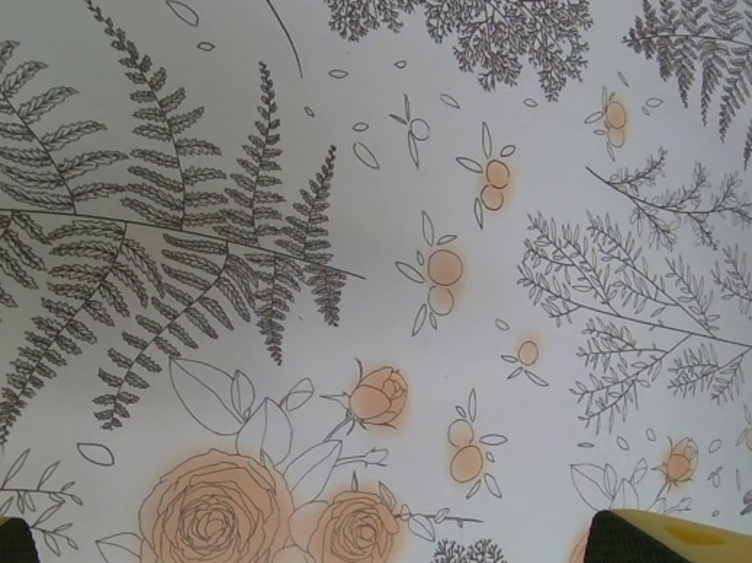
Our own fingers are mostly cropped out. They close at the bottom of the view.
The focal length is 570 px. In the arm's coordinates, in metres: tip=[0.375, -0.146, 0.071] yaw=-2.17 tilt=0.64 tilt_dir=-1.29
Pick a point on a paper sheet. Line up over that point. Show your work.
Paper sheet: pixel (301, 295)
Spot straight below the gripper: (215, 472)
Error right in the picture ~ 0.024 m
Error up in the picture ~ 0.046 m
Picture right, in the arm's axes = (cos(yaw), sin(yaw)) = (cos(-2.17), sin(-2.17)) = (-0.564, -0.826)
Picture up, in the arm's axes = (-sin(yaw), cos(yaw)) = (0.826, -0.564)
Move = error right * picture right + error up * picture up = 0.024 * (-0.564, -0.826) + 0.046 * (0.826, -0.564) = (0.024, -0.046) m
Goal = tip + move = (0.375, -0.146) + (0.024, -0.046) = (0.399, -0.192) m
Length of the move = sqrt(0.024**2 + (-0.046)**2) = 0.052 m
Lined up to begin with (within 0.02 m)? 0.052 >= 0.02, so no
